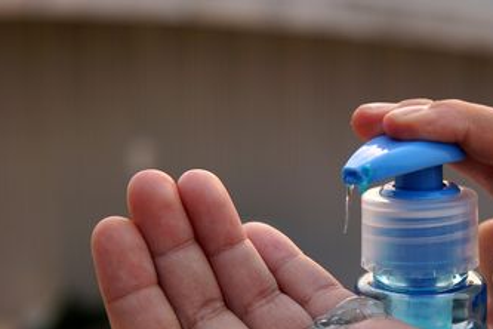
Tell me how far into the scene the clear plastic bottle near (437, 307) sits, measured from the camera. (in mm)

466

